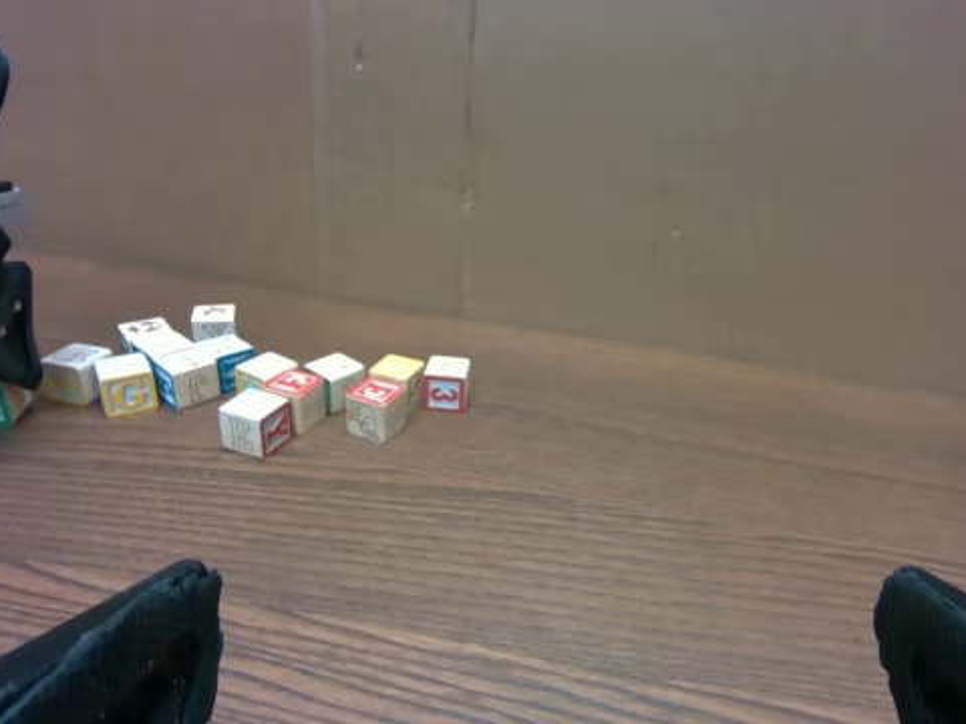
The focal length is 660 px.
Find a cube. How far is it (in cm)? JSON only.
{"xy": [256, 415], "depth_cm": 39.8}
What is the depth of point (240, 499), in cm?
37.2
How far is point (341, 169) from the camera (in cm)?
60.2
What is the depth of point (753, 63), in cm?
51.8
